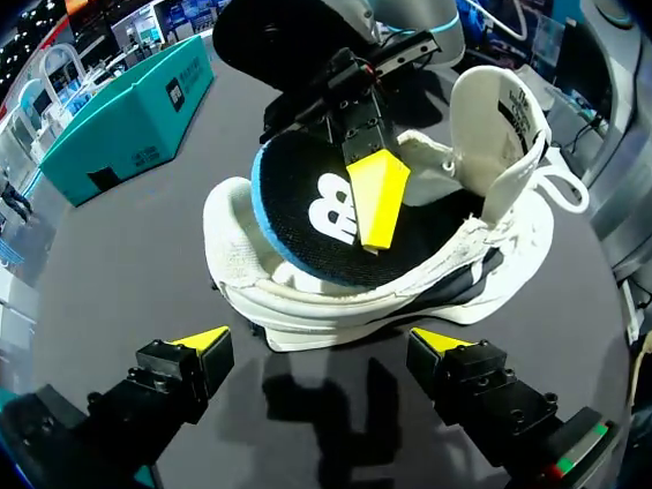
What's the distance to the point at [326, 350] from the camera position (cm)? 17.3 centimetres
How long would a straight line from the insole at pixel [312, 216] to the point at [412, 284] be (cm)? 4.9 centimetres
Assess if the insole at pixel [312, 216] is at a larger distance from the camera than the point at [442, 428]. Nope
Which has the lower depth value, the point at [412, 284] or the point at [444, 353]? The point at [444, 353]
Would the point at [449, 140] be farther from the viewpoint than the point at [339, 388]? Yep
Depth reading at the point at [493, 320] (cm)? 16.8 centimetres
